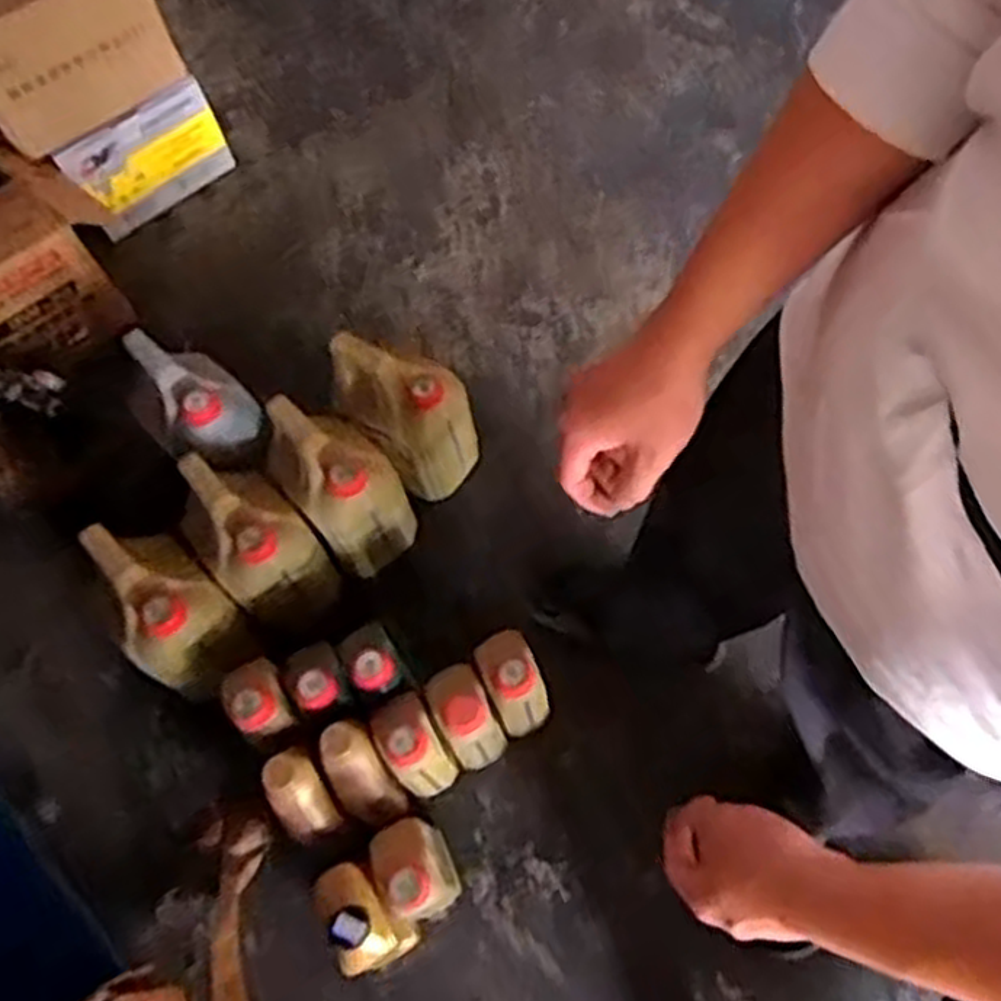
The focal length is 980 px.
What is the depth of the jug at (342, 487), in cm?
135.7
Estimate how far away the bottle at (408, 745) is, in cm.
120.0
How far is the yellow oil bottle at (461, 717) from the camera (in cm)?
120.9
